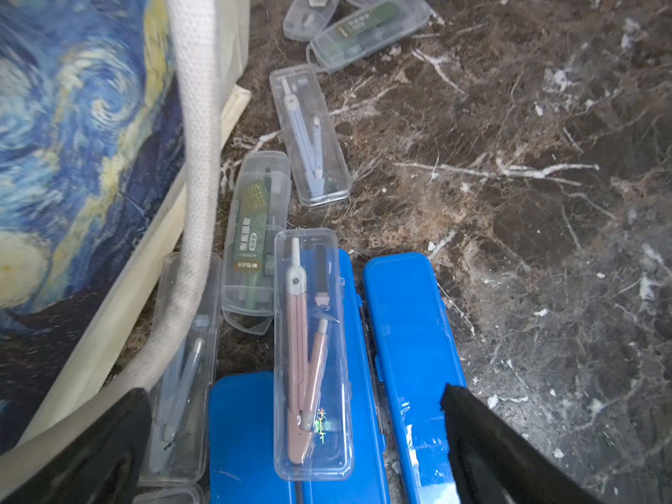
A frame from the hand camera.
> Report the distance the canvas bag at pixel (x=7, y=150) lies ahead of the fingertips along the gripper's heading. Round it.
Approximately 5cm.
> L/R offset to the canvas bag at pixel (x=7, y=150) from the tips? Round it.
10cm left.
